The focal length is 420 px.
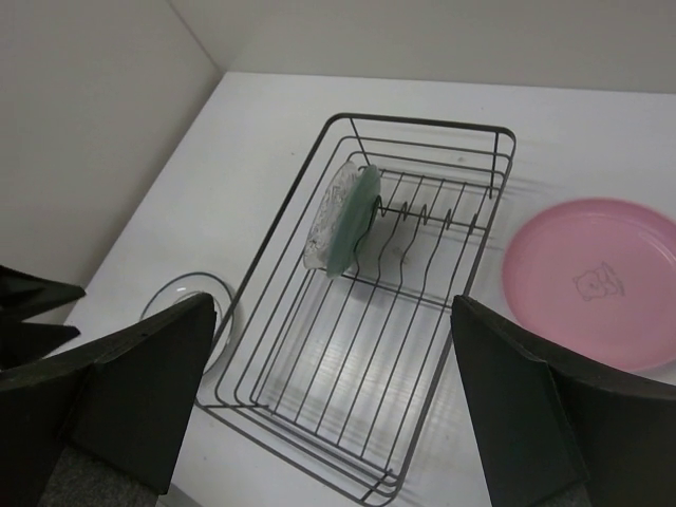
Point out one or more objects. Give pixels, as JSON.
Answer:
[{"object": "small wavy clear plate", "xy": [329, 217]}]

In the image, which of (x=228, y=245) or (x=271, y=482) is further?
(x=228, y=245)

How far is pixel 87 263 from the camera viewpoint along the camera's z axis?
0.765 metres

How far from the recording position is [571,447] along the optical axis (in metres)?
0.069

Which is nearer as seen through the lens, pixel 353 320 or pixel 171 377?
pixel 171 377

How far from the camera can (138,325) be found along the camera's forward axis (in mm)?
108

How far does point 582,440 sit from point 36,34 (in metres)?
0.831

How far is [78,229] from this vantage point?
2.420ft

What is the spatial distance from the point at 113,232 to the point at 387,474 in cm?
66.8

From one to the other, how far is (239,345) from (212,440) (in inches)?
4.94

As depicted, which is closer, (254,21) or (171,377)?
(171,377)

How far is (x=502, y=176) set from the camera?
1.832 feet

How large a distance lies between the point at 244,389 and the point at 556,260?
1.395 ft

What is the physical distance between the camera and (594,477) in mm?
65

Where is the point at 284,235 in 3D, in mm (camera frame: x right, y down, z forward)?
(-97, -24, 647)

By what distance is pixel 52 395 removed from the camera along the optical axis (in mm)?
68

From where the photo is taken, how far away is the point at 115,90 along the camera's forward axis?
736 millimetres

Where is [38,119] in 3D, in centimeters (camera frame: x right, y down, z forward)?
(-48.7, -20.6, 64.6)
